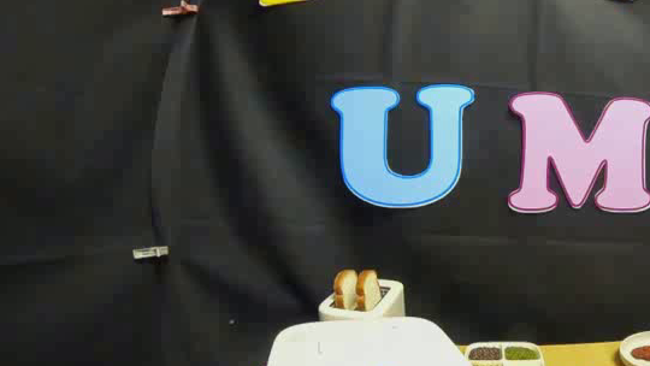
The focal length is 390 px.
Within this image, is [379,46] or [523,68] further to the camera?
[379,46]

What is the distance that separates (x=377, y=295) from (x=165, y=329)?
590 mm

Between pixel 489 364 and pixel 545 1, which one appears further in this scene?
pixel 545 1

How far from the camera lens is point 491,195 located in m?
0.751

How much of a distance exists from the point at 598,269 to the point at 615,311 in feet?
0.413

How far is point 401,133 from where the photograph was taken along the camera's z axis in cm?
83.3

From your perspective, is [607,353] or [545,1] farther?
[545,1]

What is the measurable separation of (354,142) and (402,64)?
0.232 metres

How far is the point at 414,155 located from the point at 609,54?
53.3cm

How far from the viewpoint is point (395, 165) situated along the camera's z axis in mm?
832

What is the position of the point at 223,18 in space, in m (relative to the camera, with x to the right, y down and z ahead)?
(-0.336, -0.512, 0.990)

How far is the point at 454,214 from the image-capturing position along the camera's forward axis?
77.8 cm

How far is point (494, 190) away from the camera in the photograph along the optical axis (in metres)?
0.750

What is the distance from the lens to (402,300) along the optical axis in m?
0.748

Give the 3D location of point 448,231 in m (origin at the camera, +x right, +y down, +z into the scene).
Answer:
(0.260, 0.118, 0.780)

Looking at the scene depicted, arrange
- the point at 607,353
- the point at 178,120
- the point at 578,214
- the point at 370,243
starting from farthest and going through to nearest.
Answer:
the point at 178,120, the point at 370,243, the point at 578,214, the point at 607,353

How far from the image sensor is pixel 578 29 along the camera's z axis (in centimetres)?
69.0

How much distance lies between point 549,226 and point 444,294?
11.26 inches

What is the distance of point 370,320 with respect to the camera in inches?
20.45

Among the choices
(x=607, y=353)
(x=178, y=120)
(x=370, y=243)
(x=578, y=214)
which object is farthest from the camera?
(x=178, y=120)

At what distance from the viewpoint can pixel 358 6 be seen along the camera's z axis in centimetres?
89.8

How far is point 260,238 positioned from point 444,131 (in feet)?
1.700

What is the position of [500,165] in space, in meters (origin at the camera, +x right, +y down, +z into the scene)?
(0.365, -0.045, 0.749)
